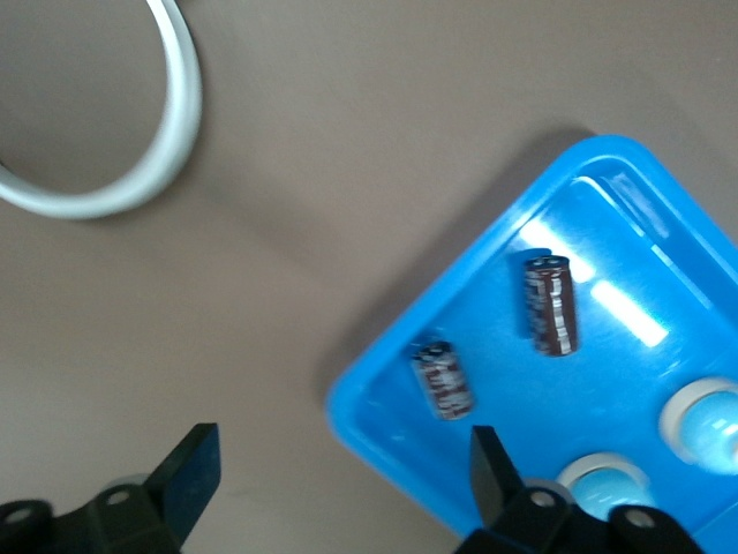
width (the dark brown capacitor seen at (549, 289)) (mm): 27
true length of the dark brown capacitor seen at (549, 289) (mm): 64
